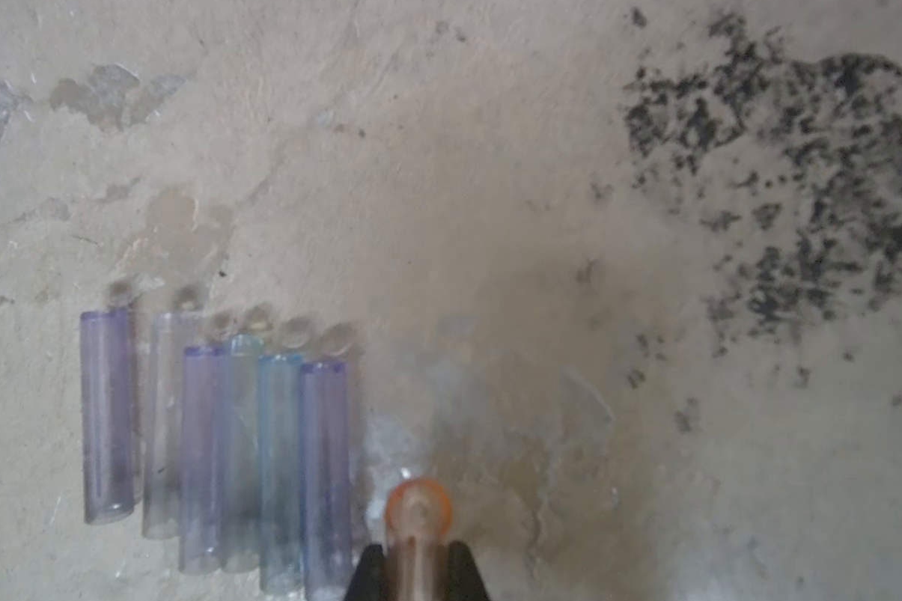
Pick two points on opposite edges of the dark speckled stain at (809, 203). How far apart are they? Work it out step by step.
Physical size ≈ 5.8 cm
Opposite edges: (713, 16), (865, 311)
Size in pixels = √((865 − 713)² + (311 − 16)²) = 332 px
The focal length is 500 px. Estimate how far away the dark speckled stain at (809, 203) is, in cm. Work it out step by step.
Depth = focal length × physical size / size in pixels = 500 × 5.8 / 332 = 8.7 cm
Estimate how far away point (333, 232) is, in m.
0.11
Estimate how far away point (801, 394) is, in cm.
9.2
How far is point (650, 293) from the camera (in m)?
0.10
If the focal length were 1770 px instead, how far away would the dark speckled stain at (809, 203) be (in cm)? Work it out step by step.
Depth = focal length × physical size / size in pixels = 1770 × 5.8 / 332 = 30.9 cm
